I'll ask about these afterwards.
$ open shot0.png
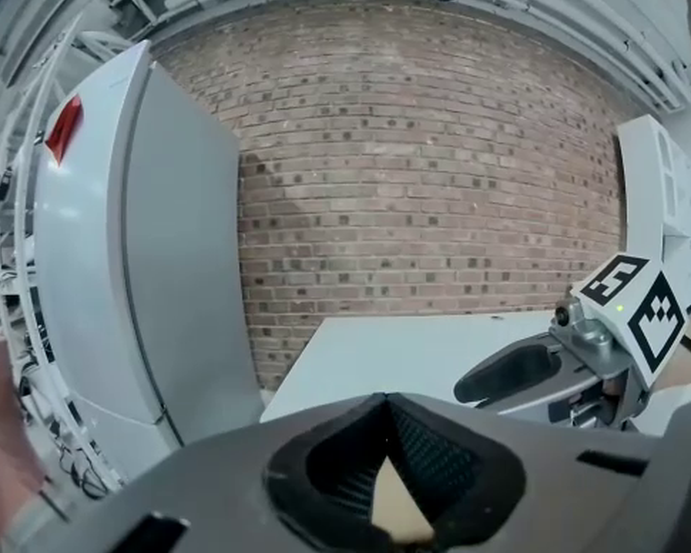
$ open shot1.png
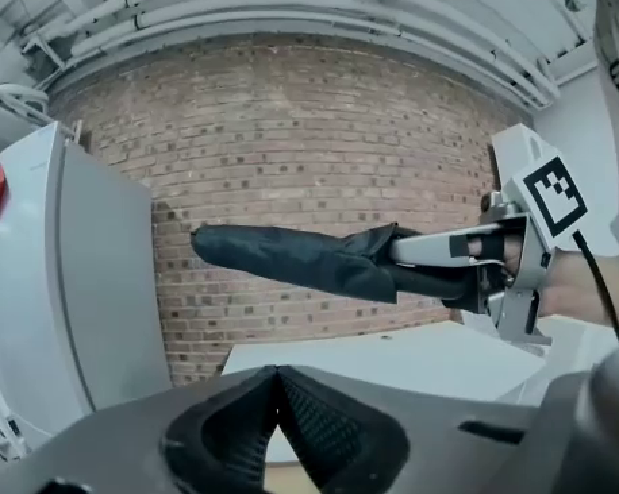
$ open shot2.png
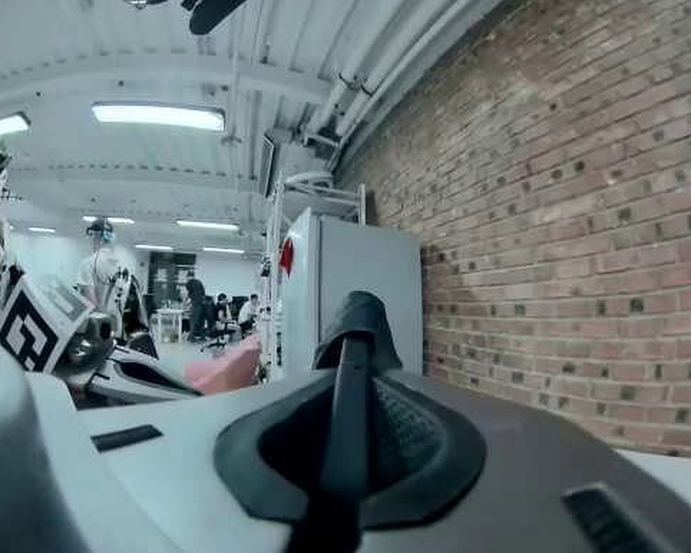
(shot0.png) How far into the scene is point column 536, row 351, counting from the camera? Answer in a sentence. Judging by eye, point column 536, row 351 is 0.143 meters from the camera.
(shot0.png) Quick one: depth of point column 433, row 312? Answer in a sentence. Looking through the camera, point column 433, row 312 is about 0.875 meters away.
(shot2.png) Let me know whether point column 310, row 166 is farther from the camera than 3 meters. No
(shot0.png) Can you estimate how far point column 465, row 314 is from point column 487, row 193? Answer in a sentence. As the crow flies, point column 487, row 193 to point column 465, row 314 is 0.558 meters.
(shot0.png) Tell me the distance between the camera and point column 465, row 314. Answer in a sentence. In camera coordinates, point column 465, row 314 has a depth of 0.863 meters.
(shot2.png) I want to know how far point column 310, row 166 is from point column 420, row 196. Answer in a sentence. A straight line from point column 310, row 166 to point column 420, row 196 would be 1.513 meters long.
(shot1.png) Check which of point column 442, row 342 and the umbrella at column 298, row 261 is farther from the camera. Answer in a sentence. Checking point column 442, row 342 against the umbrella at column 298, row 261, the farther from the camera turns out to be point column 442, row 342.
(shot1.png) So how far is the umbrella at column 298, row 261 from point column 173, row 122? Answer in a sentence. The distance of the umbrella at column 298, row 261 from point column 173, row 122 is about 1.131 meters.
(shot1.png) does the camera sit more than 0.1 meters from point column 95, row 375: Yes
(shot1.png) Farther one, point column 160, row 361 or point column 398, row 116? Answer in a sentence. Between point column 160, row 361 and point column 398, row 116, the object deeper in the scene is point column 398, row 116.
